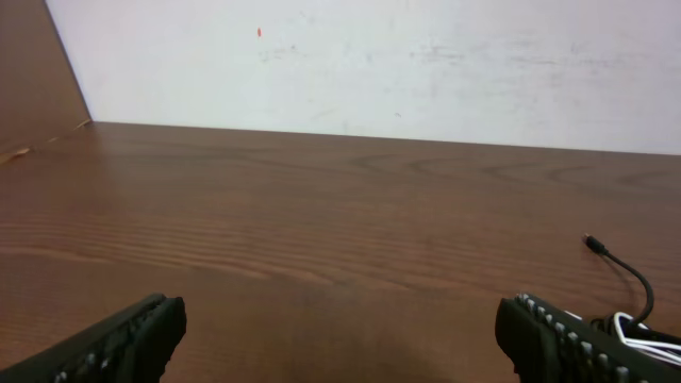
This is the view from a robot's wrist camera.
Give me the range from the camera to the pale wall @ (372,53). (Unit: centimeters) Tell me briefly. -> The camera sees the pale wall @ (372,53) at a depth of 54.5 centimeters.
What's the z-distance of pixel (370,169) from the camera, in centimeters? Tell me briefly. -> Relative to the camera, pixel (370,169) sits at a depth of 51.5 centimeters.
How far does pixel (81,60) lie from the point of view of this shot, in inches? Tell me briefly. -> From where the picture was taken, pixel (81,60) is about 23.6 inches away.
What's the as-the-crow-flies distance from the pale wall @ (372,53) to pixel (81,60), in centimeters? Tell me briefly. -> The real-world distance between the pale wall @ (372,53) and pixel (81,60) is approximately 51.1 centimeters.
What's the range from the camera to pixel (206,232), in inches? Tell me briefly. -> The camera is separated from pixel (206,232) by 15.1 inches.
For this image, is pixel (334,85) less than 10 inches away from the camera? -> no
